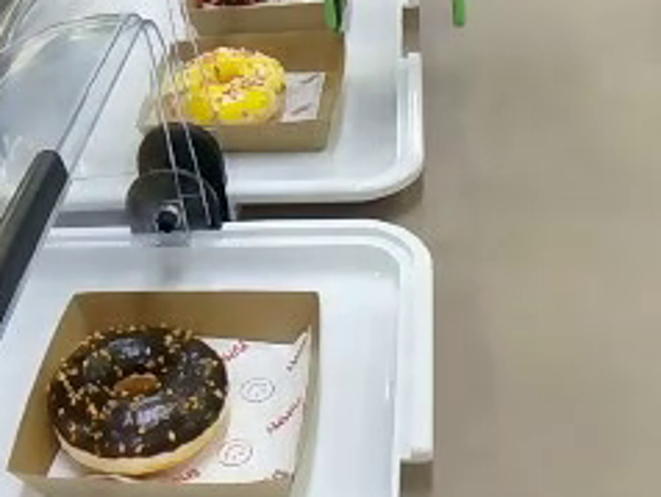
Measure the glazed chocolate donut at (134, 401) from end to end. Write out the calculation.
True span ≈ 9.0 cm
Edge pixels: (48, 402), (226, 402)
Span in the image = 226 − 48 = 178 px
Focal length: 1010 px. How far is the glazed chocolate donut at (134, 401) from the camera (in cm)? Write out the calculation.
Distance from the camera = focal length × true span ÷ span in the image = 1010 × 9.0 ÷ 178 = 51.1 cm
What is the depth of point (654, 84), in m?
0.74
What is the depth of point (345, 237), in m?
0.59
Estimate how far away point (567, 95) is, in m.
0.74
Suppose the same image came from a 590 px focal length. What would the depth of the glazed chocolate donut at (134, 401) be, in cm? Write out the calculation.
Distance from the camera = focal length × true span ÷ span in the image = 590 × 9.0 ÷ 178 = 29.8 cm
